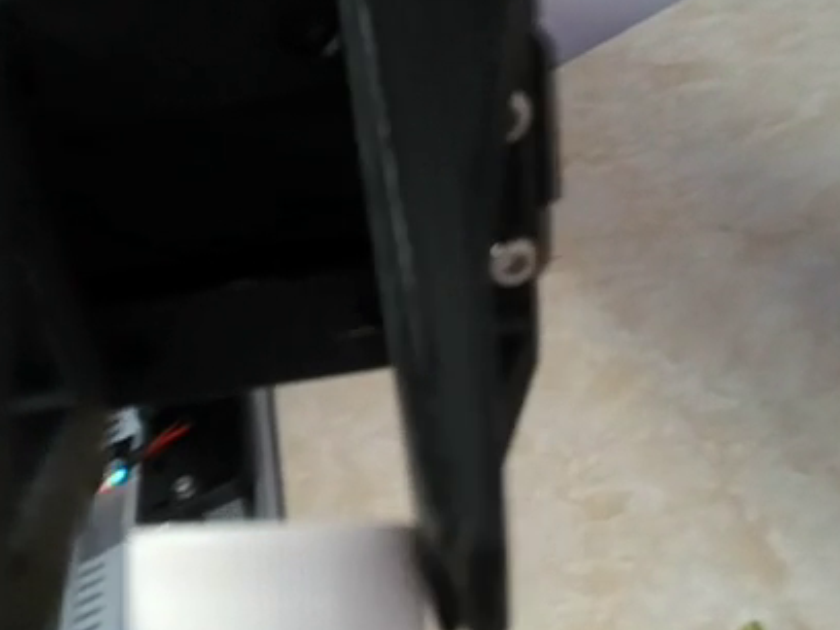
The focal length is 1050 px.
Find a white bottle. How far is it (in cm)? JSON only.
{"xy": [264, 622], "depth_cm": 7.3}
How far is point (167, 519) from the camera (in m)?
0.533
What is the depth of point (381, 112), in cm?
10.5
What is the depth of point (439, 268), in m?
0.094
